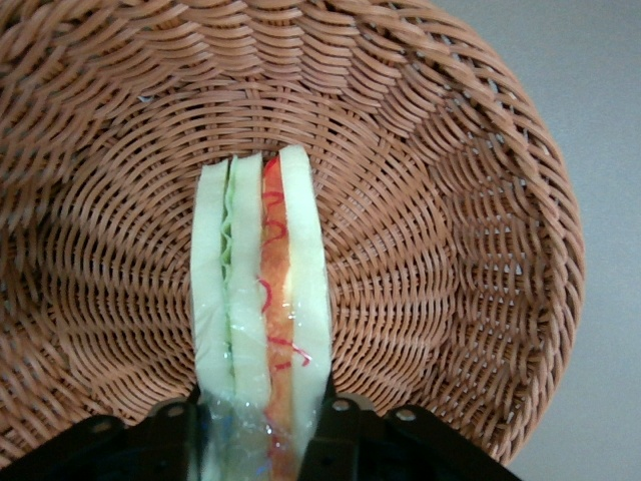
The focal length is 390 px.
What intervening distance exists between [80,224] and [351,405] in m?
0.157

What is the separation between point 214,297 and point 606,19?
0.222m

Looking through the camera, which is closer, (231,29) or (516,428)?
(231,29)

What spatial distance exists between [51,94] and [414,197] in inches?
6.27

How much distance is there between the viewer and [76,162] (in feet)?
0.588

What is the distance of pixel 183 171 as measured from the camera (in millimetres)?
182

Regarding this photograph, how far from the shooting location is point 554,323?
0.168m

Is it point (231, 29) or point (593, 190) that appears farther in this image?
point (593, 190)

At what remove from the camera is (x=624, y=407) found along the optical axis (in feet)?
0.868

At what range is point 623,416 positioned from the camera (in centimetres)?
26.7

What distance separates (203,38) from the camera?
0.486 feet

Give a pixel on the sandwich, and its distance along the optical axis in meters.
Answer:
[260,301], 0.133 meters

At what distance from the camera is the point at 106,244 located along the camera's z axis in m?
0.190

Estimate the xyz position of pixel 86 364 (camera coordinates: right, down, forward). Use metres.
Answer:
(-0.127, 0.064, 0.208)

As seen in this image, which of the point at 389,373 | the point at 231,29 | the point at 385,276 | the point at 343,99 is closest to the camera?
the point at 231,29

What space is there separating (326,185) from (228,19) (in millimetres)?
79

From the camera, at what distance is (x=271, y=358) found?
128 millimetres

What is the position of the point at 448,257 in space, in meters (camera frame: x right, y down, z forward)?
(0.066, 0.006, 0.205)
